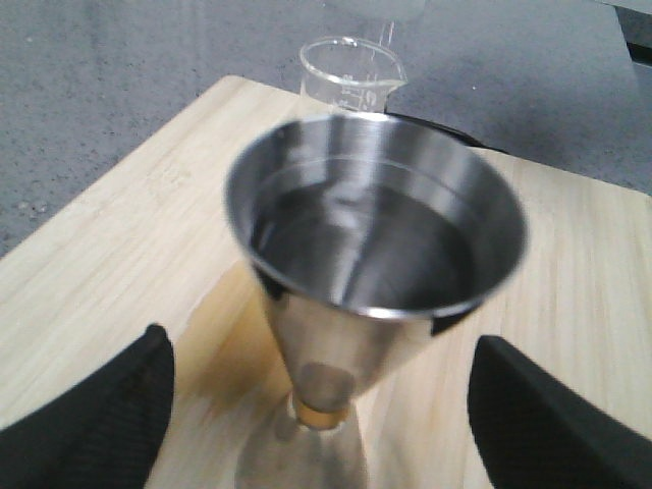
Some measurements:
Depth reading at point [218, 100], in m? About 0.311 m.
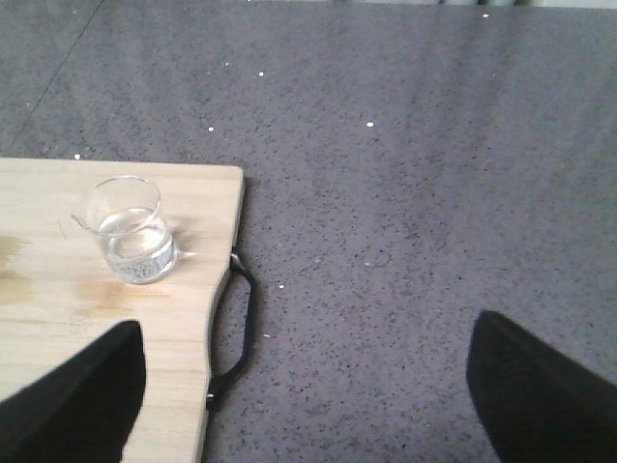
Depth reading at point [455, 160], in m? About 0.433 m.
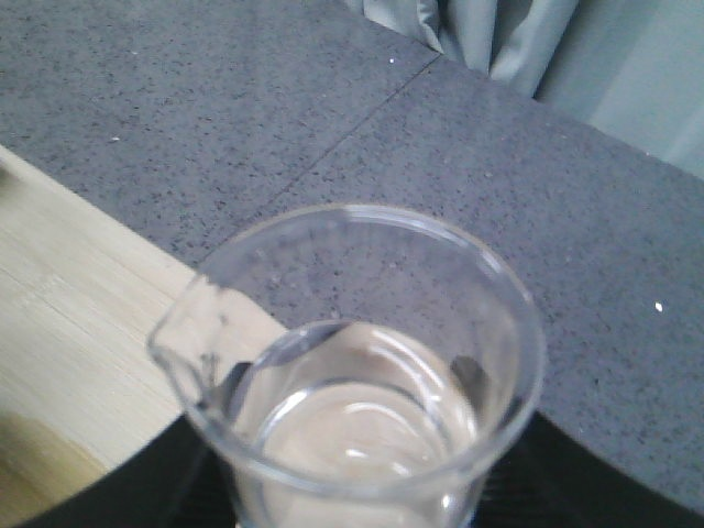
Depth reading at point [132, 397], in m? About 0.197 m.
